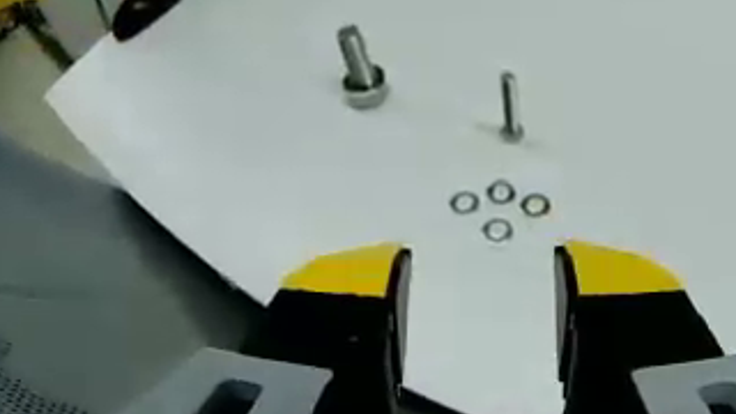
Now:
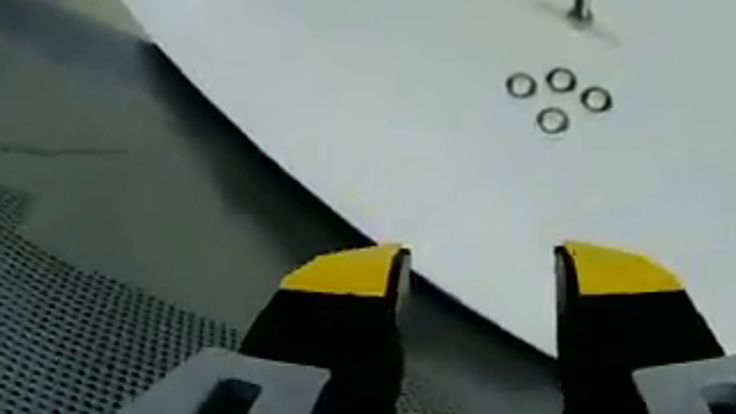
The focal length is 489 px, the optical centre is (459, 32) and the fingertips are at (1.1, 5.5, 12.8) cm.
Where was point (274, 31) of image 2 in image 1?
[233, 173]
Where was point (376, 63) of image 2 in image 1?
[329, 196]
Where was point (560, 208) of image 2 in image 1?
[513, 306]
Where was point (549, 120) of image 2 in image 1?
[494, 230]
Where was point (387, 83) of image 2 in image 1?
[341, 214]
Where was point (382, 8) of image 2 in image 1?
[330, 145]
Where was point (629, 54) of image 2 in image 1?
[562, 159]
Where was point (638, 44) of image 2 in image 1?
[570, 149]
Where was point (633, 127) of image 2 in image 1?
[574, 224]
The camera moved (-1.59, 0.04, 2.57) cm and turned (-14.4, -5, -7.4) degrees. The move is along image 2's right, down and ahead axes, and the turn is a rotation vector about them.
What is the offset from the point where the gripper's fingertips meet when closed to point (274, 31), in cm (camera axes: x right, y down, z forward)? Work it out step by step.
Match in image 1: (233, 173)
Lens distortion: too large to triangulate
Estimated depth ≈ 34.4 cm
Right of the camera ≈ -13.7 cm
Down from the camera ≈ -0.1 cm
Offset = (right, down, depth) - fingertips = (-13.7, -0.1, 34.4) - (1.1, 5.5, 12.8) = (-14.8, -5.6, 21.6) cm
Between the fingers? no
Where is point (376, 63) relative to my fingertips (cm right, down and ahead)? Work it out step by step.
Match in image 1: (329, 196)
Lens distortion: too large to triangulate
Estimated depth ≈ 31.7 cm
Right of the camera = (x - centre x) · depth / focal length = (376 - 459) · 31.7 / 489 = -5.4 cm
Down from the camera = (y - centre y) · depth / focal length = (63 - 32) · 31.7 / 489 = 2.0 cm
Offset = (right, down, depth) - fingertips = (-5.4, 2.0, 31.7) - (1.1, 5.5, 12.8) = (-6.5, -3.5, 18.9) cm
Between the fingers? no
